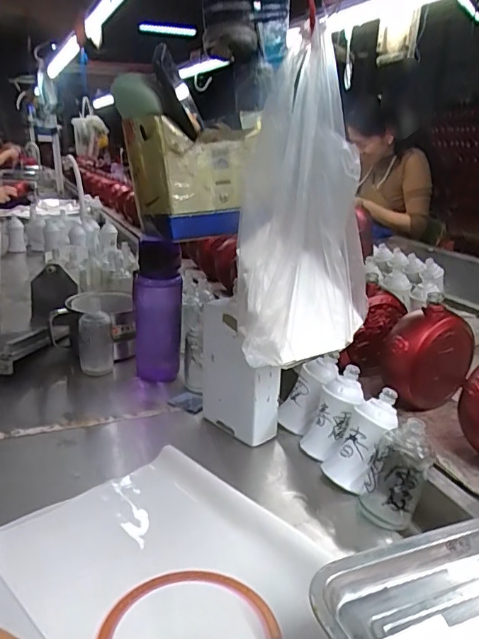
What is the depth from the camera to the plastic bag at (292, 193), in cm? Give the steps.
Edge pixels: (290, 49), (303, 361)
Physical size parallel to the image plane ~ 31.9 cm
Size in pixels = sqrt((303 - 290)**2 + (361 - 49)**2) = 312 px
Focal length ~ 510 px
Distance = focal length * physical size / size in pixels = 510 * 31.9 / 312 = 52.1 cm
